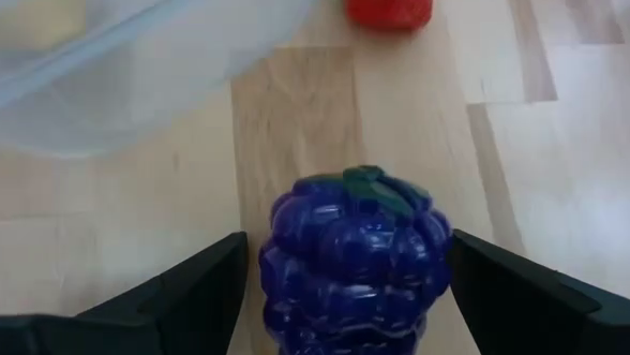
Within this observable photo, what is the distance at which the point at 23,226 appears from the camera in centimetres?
10.2

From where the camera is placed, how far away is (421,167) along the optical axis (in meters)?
0.129

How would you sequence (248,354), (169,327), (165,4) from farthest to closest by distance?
(165,4) > (248,354) > (169,327)

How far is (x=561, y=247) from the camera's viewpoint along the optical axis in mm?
132

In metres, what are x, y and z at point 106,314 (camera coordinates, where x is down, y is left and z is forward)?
(0.023, 0.036, 0.058)

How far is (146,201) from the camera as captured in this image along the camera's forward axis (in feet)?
0.361

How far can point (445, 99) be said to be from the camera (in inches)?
5.44

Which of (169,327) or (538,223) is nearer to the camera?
(169,327)

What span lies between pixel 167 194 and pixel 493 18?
5.94 inches

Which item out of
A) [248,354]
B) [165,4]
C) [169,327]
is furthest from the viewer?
[165,4]

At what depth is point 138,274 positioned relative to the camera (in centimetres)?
10.5

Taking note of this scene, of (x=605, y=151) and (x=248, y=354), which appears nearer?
(x=248, y=354)

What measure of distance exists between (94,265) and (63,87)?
6.0 centimetres

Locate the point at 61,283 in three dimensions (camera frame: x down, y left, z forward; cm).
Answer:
(3.1, 7.5, 10.0)

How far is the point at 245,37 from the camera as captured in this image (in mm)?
129

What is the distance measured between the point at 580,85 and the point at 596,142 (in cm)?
2.6

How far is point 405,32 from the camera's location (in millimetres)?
142

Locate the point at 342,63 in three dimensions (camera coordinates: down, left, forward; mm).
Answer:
(-43, -10, 134)

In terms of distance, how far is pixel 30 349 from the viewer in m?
0.035

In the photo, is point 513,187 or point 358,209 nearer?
point 358,209

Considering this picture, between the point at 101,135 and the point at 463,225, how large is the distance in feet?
0.422
